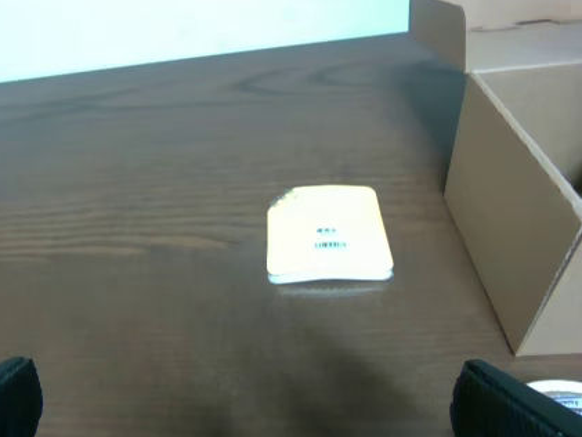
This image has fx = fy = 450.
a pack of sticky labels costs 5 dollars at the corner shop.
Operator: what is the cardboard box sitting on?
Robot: a dark wood-grain surface
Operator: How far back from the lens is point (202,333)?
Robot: 26.9 cm
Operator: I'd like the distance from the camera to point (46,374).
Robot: 25.2 cm
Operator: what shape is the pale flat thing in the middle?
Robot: roughly square with rounded corners
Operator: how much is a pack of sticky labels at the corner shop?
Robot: it costs 5 dollars.
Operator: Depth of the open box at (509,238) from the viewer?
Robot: 24.5 cm
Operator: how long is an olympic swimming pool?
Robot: 50 metres
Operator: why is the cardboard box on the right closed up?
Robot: it isn't closed, the box is open at the top.
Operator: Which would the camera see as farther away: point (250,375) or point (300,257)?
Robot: point (300,257)
